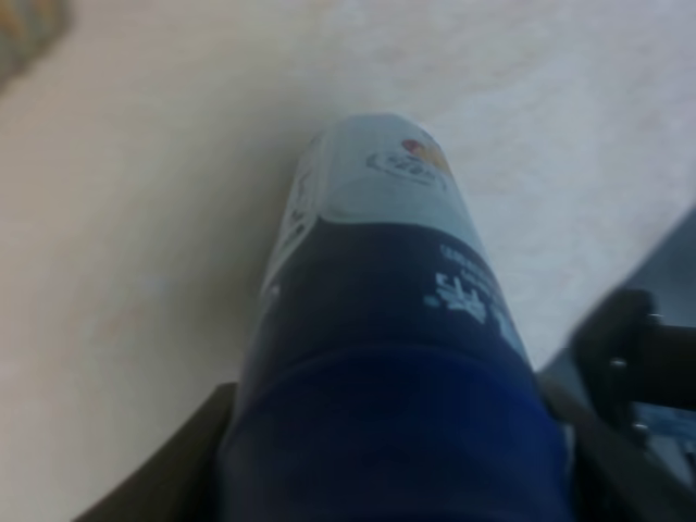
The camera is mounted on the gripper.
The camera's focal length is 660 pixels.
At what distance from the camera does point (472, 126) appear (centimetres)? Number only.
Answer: 48.2
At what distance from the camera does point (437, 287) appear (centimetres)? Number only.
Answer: 9.9
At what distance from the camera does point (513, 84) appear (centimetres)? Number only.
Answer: 50.7
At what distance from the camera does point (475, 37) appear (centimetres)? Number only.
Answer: 47.4
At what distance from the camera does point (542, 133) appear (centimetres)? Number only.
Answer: 52.9
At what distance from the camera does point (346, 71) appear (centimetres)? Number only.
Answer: 40.8
